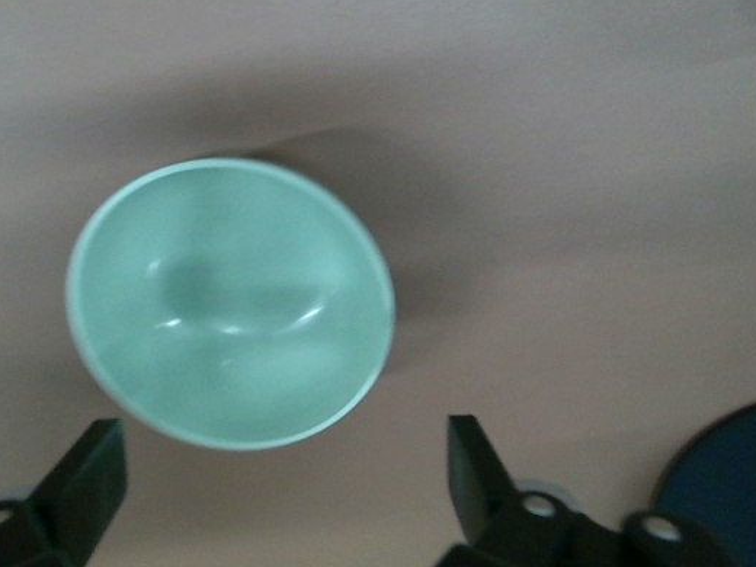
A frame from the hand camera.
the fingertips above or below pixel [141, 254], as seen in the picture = Below
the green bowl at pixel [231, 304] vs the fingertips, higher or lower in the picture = Higher
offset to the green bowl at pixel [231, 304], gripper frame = Left 3 centimeters / up 0 centimeters / forward 12 centimeters
